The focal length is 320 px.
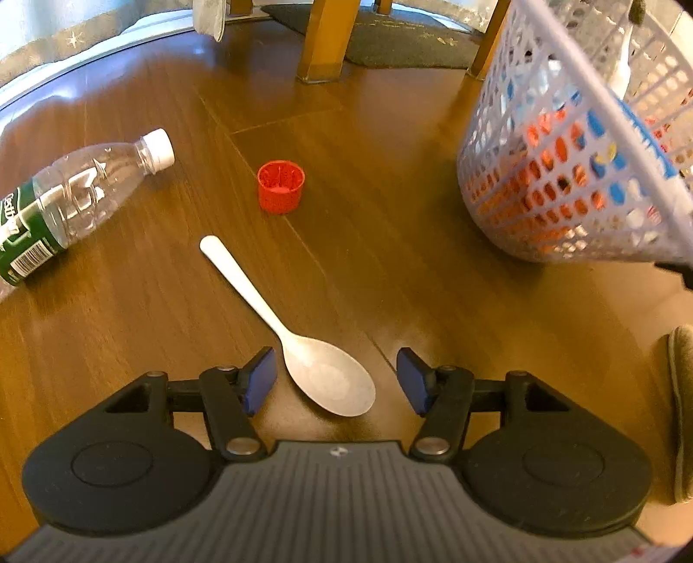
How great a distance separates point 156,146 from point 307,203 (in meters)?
0.131

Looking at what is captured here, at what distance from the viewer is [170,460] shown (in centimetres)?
5.0

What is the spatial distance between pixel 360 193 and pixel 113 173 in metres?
0.204

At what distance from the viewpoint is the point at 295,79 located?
0.350 meters

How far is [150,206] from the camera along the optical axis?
0.718 feet

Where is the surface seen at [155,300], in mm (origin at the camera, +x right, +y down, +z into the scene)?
(-124, 16, 186)

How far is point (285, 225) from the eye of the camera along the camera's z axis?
0.235 meters

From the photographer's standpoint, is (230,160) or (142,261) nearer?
(142,261)

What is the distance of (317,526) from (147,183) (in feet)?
0.907

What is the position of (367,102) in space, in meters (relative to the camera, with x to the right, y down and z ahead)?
(0.033, -0.215, 0.351)

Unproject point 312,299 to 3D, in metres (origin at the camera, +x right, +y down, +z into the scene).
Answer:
(-0.019, 0.016, 0.210)

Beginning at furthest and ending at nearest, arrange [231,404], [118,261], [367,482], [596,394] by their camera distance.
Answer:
[596,394] > [118,261] > [231,404] > [367,482]

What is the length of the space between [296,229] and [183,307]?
0.101 metres

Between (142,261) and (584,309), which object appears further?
(584,309)

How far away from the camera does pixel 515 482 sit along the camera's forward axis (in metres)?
0.044

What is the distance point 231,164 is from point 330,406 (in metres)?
0.213

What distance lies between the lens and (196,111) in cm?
28.6

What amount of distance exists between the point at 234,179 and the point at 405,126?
8.36 inches

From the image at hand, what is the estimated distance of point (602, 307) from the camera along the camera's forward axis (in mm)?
271

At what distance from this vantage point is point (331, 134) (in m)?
0.302

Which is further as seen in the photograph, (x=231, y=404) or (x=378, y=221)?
(x=378, y=221)

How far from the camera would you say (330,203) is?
254 mm

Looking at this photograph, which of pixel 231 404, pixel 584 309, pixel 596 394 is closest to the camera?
pixel 231 404
